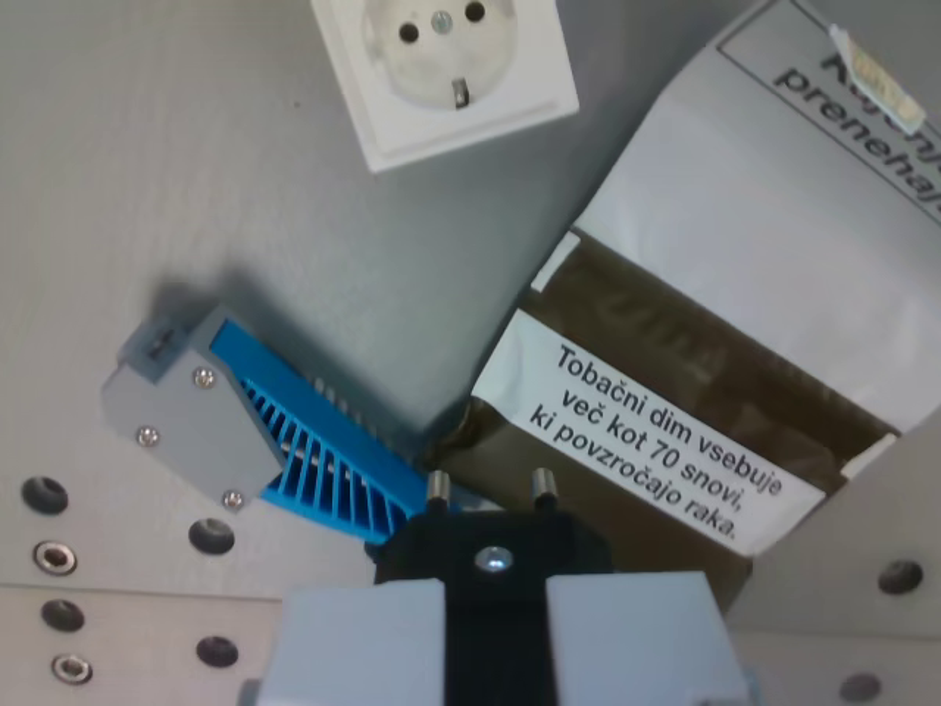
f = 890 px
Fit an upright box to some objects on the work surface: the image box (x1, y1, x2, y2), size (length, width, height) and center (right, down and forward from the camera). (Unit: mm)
- blue gray plastic device: [103, 309, 425, 543], [113, 42, 42], [-70, 28, 319] mm
- brown tobacco pouch: [428, 234, 894, 606], [140, 102, 16], [68, 32, 335] mm

